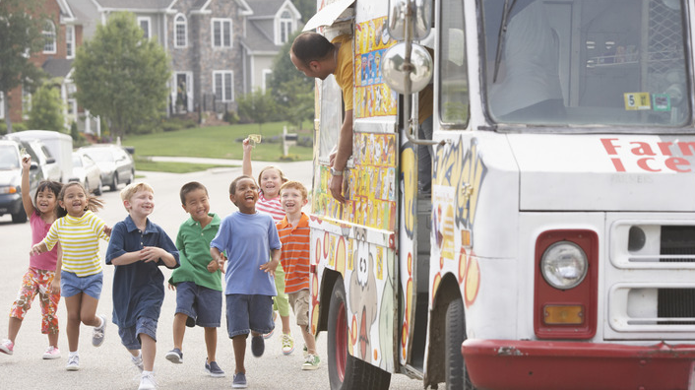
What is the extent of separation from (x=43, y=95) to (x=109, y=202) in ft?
86.8

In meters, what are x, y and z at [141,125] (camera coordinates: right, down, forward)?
(-11.10, -3.74, 70.69)

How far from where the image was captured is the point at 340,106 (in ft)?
27.4

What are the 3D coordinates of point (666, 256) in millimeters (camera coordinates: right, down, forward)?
(1312, 253, 5393)

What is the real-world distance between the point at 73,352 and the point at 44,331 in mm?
675

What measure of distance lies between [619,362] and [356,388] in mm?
2897

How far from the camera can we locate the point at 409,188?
685cm

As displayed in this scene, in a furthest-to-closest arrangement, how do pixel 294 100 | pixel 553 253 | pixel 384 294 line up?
pixel 294 100 > pixel 384 294 > pixel 553 253

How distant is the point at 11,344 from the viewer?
1049 centimetres

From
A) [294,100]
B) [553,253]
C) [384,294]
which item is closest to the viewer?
[553,253]

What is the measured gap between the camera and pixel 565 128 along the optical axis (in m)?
5.77

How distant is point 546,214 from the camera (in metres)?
5.34

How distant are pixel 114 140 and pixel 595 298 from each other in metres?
64.2

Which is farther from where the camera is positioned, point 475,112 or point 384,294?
point 384,294

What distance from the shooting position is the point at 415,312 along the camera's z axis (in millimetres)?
6780

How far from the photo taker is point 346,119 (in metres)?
7.76

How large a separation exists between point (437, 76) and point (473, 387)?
157 centimetres

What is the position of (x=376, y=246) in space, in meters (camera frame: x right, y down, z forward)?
(0.16, 0.29, 7.37)

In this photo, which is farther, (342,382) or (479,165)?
(342,382)

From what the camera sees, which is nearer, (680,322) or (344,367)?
(680,322)

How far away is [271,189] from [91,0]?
69006mm

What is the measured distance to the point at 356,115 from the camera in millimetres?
7705

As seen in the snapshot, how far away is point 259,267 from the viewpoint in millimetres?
9160
